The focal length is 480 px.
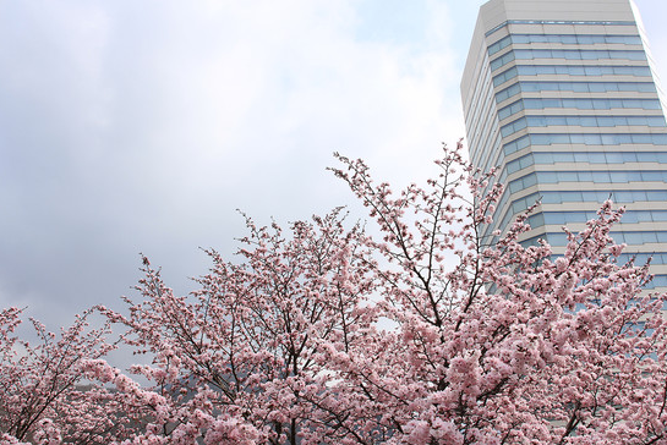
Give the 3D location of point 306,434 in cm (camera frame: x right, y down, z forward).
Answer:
(-52, 411, 910)

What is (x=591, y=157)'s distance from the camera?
155 ft

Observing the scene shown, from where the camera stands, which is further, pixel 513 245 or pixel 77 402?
pixel 77 402

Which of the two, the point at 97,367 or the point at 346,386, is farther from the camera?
the point at 346,386

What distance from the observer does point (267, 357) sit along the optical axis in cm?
862

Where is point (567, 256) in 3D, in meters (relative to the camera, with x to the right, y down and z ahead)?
(4.09, 0.59, 8.12)

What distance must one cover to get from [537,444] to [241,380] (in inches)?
242

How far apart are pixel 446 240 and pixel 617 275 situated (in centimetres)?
325

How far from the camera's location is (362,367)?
6.94m

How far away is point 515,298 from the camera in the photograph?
6.72m

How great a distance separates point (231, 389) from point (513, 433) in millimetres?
5670

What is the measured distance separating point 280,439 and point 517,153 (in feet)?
146

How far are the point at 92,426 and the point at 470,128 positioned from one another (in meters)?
59.8

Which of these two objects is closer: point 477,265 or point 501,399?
point 501,399

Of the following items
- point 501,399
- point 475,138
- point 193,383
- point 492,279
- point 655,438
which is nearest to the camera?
point 655,438

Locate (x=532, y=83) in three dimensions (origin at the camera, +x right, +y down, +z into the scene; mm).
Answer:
(21432, -14882, 50530)

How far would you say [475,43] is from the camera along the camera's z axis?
59.9 metres

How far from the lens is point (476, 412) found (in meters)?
6.27

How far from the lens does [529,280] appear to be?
7117mm

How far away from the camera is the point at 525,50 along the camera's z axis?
52594 mm

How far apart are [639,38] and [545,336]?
61.7 meters

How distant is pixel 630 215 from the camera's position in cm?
4438

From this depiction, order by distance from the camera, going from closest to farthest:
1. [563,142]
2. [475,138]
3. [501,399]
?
1. [501,399]
2. [563,142]
3. [475,138]
